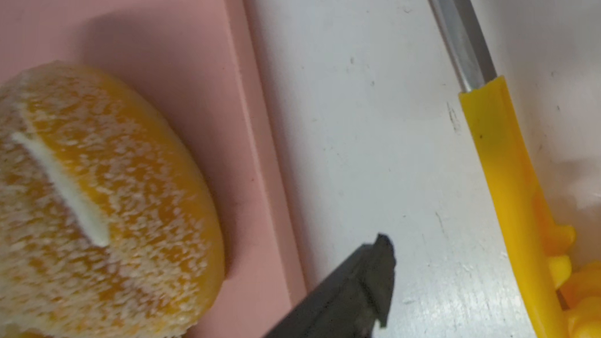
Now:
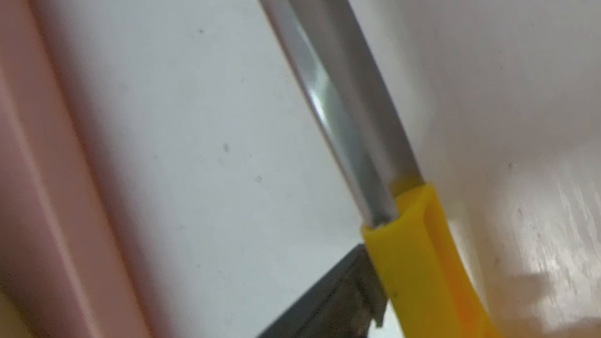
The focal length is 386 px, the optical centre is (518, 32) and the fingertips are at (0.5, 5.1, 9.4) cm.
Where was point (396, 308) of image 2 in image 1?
[478, 147]
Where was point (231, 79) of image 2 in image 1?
[359, 10]
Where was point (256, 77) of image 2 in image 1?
[377, 9]
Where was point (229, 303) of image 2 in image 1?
[343, 178]
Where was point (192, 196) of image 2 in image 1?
[325, 96]
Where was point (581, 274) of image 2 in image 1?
out of view
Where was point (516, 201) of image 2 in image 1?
[556, 100]
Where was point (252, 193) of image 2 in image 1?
[367, 94]
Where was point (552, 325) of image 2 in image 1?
[583, 202]
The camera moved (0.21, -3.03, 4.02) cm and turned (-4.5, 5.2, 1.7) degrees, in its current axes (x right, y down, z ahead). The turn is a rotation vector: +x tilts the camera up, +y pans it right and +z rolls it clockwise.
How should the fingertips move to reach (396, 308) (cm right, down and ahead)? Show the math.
In image 1: (478, 147)
Lens distortion: small
With the camera's turn undone = (478, 147) rotated by (4.5, -5.2, -1.7) degrees = (446, 118)
Disparity in y = 118 - 308 = -190 px
Pixels from centre = 118 - 32 = 86 px
Depth = (focal length * move down - pixels from centre * move ahead) / disparity = (386 * (-3.03) - 86 * 4.02) / (-190) = (-1169.58 - 345.72) / (-190) = -1515.3 / (-190) = 8.0 cm
Right of the camera ≈ -2.6 cm
Down from the camera ≈ 5.4 cm
Offset = (right, down, depth) - fingertips = (-2.6, 5.4, 8.0) - (0.5, 5.1, 9.4) = (-3.1, 0.3, -1.4) cm
Between the fingers? maybe
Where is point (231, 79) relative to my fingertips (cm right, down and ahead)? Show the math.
In image 1: (359, 10)
Lens distortion: small
With the camera's turn undone = (359, 10) rotated by (4.5, -5.2, -1.7) degrees = (314, -17)
Disparity in y = -17 - 79 = -96 px
Pixels from centre = -17 - 32 = -49 px
Depth = (focal length * move down - pixels from centre * move ahead) / disparity = (386 * (-3.03) - (-49) * 4.02) / (-96) = (-1169.58 - (-196.98)) / (-96) = -972.6 / (-96) = 10.1 cm
Right of the camera = (x - centre x) * depth / focal length = (231 - 518) * 10.1 / 386 = -7.5 cm
Down from the camera = (y - centre y) * depth / focal length = (79 - 32) * 10.1 / 386 = 1.2 cm
Offset = (right, down, depth) - fingertips = (-7.5, 1.2, 10.1) - (0.5, 5.1, 9.4) = (-8.0, -3.9, 0.7) cm
Between the fingers? no
